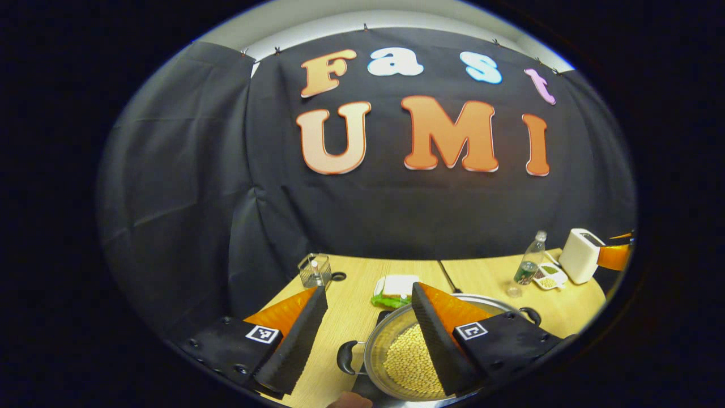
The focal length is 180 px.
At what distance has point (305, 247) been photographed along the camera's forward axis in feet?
2.76

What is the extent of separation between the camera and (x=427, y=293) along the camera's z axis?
0.372 feet

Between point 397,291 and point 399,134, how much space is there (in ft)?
1.83

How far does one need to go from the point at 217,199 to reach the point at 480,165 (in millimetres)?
1001

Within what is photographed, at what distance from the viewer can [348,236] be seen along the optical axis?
29.11 inches

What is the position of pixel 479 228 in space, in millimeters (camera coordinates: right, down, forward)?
(441, 98, 574)

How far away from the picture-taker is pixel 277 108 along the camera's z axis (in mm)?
626

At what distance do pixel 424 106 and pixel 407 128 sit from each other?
0.372 ft

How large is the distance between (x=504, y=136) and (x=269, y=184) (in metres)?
0.97

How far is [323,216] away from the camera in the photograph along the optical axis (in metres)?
0.74

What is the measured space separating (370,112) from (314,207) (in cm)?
47.5

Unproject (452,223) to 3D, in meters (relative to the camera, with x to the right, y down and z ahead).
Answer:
(0.329, 0.076, 0.599)

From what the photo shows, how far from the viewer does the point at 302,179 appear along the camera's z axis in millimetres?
719

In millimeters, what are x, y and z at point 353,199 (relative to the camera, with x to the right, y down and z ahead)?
(-31, -25, 669)

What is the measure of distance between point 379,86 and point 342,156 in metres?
0.33

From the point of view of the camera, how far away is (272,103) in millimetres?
615

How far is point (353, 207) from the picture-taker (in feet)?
2.23

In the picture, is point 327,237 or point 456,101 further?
point 327,237

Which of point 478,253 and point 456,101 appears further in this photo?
point 478,253

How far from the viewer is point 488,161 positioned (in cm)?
49.3
